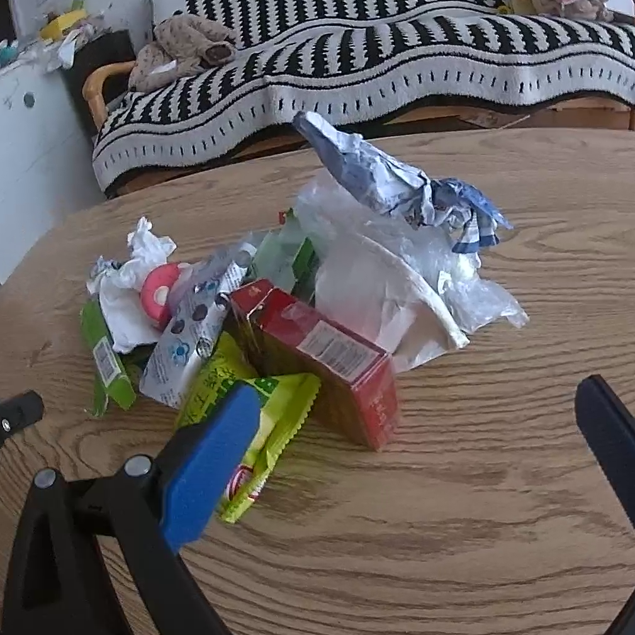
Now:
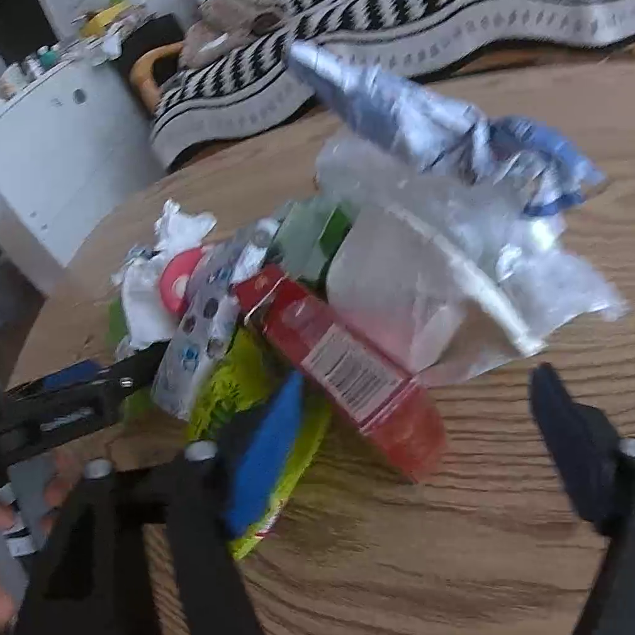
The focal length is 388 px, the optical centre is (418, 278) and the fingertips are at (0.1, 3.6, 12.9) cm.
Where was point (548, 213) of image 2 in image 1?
[471, 250]
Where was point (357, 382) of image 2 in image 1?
[344, 358]
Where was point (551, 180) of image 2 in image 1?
[475, 226]
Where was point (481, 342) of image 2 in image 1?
[423, 340]
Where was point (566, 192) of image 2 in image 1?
[486, 235]
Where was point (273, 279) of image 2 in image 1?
[264, 288]
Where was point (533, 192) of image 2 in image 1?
[461, 234]
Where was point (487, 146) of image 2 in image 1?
[430, 199]
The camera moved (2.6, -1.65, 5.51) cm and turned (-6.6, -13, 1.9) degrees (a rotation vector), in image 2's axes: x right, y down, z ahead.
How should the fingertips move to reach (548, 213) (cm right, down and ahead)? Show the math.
In image 1: (471, 250)
Lens distortion: too large to triangulate
Depth ≈ 14.2 cm
Right of the camera ≈ 5.0 cm
Down from the camera ≈ -2.5 cm
From the fingertips = (right, down, depth) - fingertips = (5.0, -2.5, 14.2) - (0.1, 3.6, 12.9) = (4.9, -6.1, 1.3) cm
Between the fingers? no
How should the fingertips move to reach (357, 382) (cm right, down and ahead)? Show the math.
In image 1: (344, 358)
Lens distortion: small
Without the rotation = (344, 358) rotated by (6.6, 13, -1.9) degrees = (435, 312)
Disparity in x = 435 - 357 = 78 px
Pixels from centre = 435 - 418 = 17 px
Depth = (focal length * move right - pixels from centre * move ahead) / disparity = (388 * 2.6 - 17 * 5.51) / 78 = (1008.8 - 93.67) / 78 = 915.13 / 78 = 11.7 cm
Right of the camera = (x - centre x) * depth / focal length = (357 - 418) * 11.7 / 388 = -1.8 cm
Down from the camera = (y - centre y) * depth / focal length = (382 - 278) * 11.7 / 388 = 3.1 cm
From the fingertips = (right, down, depth) - fingertips = (-1.8, 3.1, 11.7) - (0.1, 3.6, 12.9) = (-1.9, -0.5, -1.2) cm
Between the fingers? maybe
